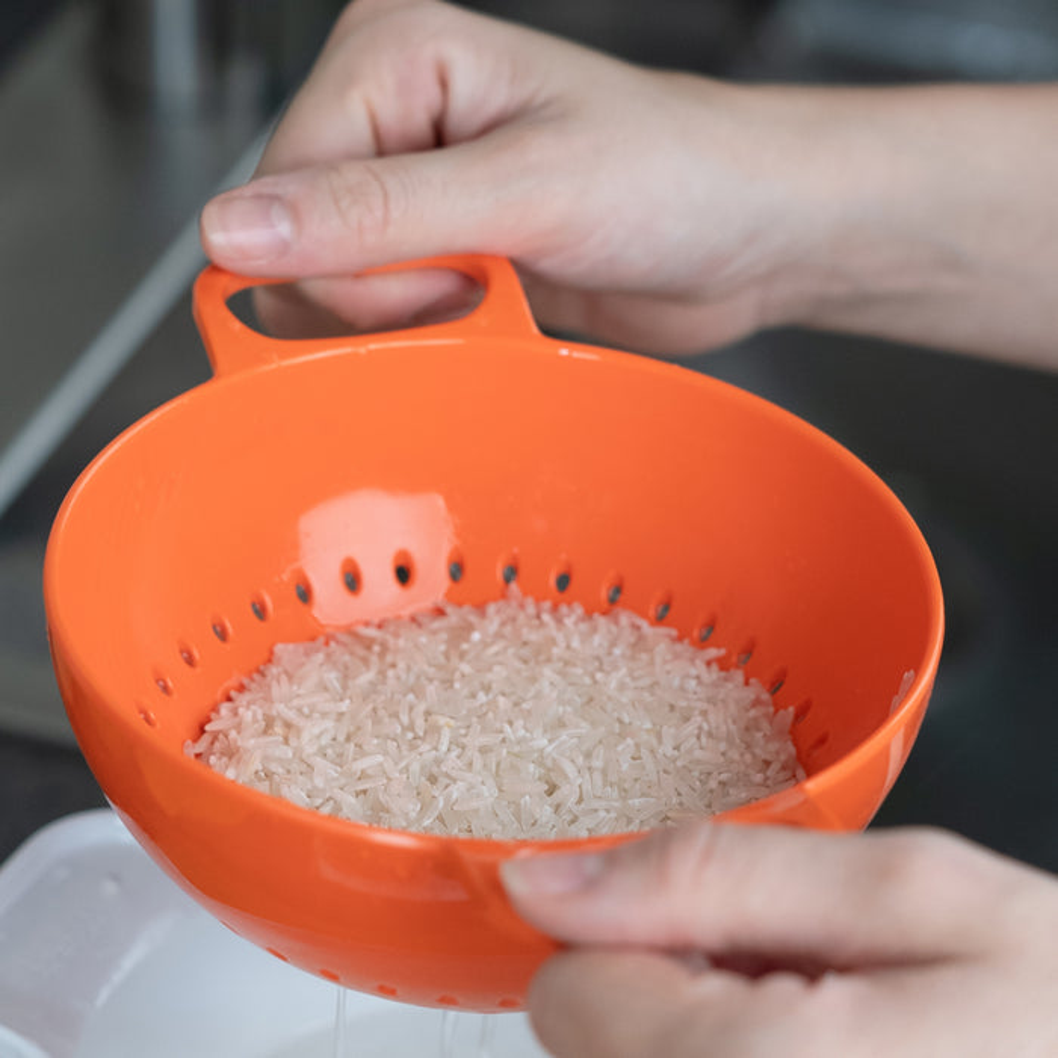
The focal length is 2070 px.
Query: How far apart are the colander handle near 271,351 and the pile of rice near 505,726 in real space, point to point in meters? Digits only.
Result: 0.079
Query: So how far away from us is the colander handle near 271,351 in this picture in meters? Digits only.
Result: 0.368
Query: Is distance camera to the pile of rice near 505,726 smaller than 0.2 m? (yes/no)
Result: no
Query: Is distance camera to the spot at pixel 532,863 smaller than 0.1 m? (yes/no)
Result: no
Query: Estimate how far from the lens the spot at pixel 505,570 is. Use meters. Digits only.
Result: 0.411
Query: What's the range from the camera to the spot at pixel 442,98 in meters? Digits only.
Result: 0.446
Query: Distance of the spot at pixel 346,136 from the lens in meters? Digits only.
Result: 0.442
